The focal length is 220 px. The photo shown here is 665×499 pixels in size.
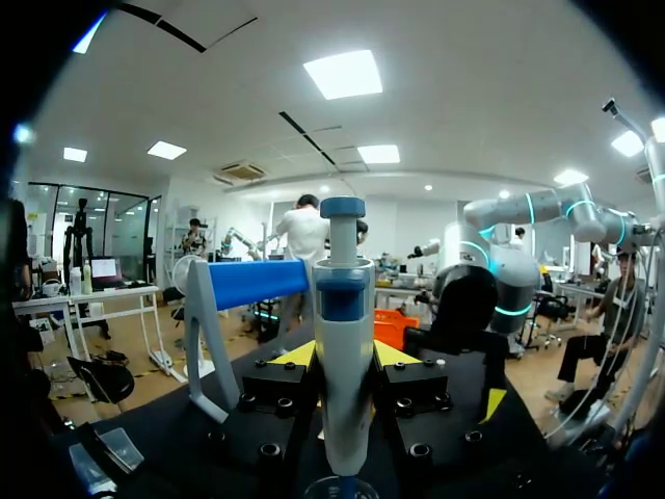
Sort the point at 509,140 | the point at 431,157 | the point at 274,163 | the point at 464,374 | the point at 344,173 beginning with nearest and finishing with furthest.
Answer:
the point at 464,374, the point at 509,140, the point at 431,157, the point at 274,163, the point at 344,173

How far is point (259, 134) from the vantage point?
8.293ft

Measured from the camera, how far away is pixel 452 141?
2.48m

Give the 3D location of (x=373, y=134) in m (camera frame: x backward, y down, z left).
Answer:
(-2.598, -1.681, -0.403)

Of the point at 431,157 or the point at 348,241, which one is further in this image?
the point at 431,157

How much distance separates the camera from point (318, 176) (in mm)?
4236

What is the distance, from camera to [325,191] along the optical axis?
16.962 feet

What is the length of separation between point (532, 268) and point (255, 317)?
306.4 cm

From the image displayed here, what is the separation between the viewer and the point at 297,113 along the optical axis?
2.12m

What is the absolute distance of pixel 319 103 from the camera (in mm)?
1928

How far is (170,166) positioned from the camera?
3004 mm

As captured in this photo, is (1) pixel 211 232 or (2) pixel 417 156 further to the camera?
(1) pixel 211 232

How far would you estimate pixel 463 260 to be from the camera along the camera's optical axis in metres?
0.29

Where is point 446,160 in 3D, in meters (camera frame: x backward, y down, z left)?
(-3.124, -1.659, -1.710)

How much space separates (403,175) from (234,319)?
12.362ft

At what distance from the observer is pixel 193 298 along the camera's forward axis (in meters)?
0.24

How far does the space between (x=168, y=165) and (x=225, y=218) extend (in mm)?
2226

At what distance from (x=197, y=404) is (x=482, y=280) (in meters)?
0.48

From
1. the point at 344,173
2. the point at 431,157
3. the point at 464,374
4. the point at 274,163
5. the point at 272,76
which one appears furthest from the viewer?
the point at 344,173

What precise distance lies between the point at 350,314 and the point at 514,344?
9.070 ft

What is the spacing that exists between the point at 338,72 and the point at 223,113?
146.2 cm

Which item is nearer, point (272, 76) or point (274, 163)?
point (272, 76)

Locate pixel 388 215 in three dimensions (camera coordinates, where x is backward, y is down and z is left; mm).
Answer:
(-5428, -1124, -1127)
